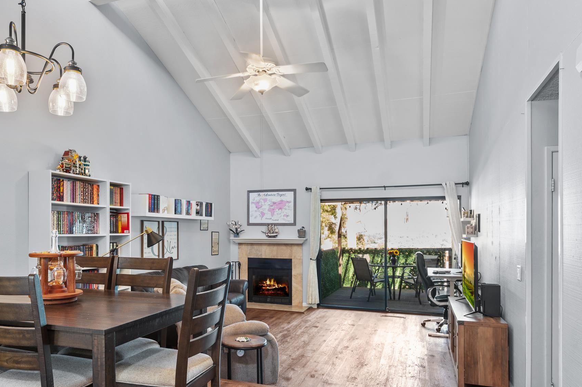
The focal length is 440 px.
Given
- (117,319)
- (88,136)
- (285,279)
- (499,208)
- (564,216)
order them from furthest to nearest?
(285,279)
(88,136)
(499,208)
(564,216)
(117,319)

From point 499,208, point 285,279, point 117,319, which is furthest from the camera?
point 285,279

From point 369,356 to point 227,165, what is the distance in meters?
4.83

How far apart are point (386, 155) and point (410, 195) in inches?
30.5

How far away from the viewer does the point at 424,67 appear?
5.88m

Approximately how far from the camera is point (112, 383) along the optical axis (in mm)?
1569

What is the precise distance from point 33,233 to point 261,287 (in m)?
4.58

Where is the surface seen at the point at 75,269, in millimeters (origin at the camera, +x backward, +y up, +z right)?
(-2232, -410, -1162)

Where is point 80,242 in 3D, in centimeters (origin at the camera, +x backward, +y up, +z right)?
(-457, -54, -232)

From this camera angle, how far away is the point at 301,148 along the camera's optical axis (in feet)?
26.8

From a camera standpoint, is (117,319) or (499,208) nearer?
(117,319)

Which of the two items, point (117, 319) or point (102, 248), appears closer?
point (117, 319)

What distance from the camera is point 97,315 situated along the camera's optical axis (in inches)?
70.5

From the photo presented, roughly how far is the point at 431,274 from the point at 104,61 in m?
4.94

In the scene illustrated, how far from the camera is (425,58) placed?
5.75m

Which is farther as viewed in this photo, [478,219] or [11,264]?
[478,219]

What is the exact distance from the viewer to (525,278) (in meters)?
3.05

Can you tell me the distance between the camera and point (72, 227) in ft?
14.2

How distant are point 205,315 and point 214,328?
18cm

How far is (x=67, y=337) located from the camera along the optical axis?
1.59 m

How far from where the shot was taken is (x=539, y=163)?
3.04 meters

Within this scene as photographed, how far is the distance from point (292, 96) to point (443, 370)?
4369 mm

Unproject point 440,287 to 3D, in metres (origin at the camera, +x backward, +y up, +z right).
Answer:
(-6.44, -1.38, 2.08)
